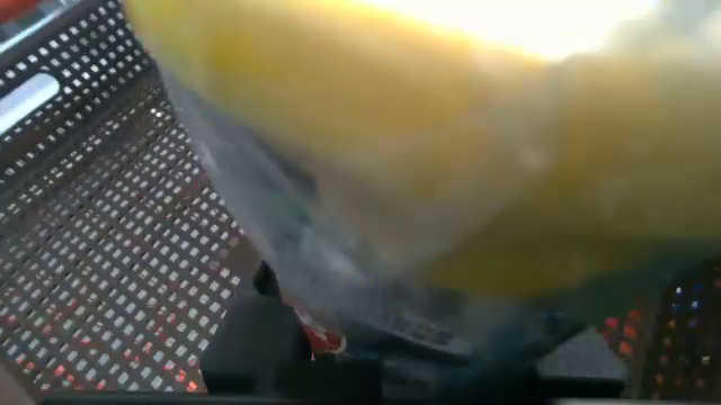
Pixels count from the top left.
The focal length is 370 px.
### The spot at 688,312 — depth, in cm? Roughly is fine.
21 centimetres.

